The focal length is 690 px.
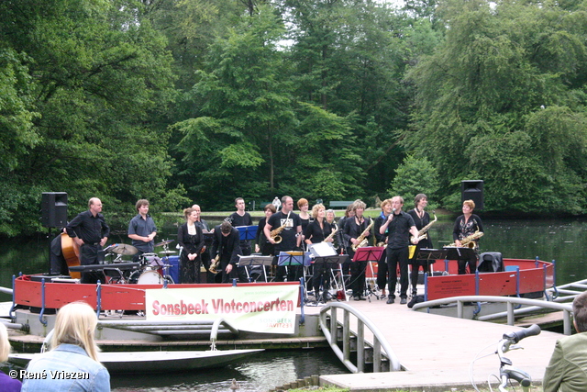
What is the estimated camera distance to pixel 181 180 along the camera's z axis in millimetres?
57000

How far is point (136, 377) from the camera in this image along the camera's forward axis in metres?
10.3

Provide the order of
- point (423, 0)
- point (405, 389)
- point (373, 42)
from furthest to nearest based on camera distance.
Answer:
point (423, 0) → point (373, 42) → point (405, 389)

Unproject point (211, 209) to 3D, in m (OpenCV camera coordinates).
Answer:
(-6.61, 1.11, 55.31)

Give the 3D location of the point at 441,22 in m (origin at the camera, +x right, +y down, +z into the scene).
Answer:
(12.33, -14.43, 57.22)

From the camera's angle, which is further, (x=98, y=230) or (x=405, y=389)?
(x=98, y=230)

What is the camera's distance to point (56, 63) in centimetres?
3145

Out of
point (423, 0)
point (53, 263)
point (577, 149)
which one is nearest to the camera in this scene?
point (53, 263)

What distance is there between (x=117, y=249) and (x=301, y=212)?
355 cm

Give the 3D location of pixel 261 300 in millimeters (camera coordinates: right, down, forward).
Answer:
(-519, 1716, 11281)

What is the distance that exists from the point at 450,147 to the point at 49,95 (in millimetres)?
28811

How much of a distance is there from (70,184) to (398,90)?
117 feet

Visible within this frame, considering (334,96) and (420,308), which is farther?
(334,96)

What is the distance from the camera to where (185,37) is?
55.3m

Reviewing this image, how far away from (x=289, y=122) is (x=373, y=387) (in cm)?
4958

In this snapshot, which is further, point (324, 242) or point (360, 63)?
point (360, 63)

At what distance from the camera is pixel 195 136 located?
52.7 m

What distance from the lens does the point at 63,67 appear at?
31.5m

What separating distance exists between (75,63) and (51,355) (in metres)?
30.1

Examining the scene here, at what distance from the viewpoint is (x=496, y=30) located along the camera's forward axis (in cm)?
4825

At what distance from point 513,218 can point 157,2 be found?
31768 mm

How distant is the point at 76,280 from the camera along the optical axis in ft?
41.6

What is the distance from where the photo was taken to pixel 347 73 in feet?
197
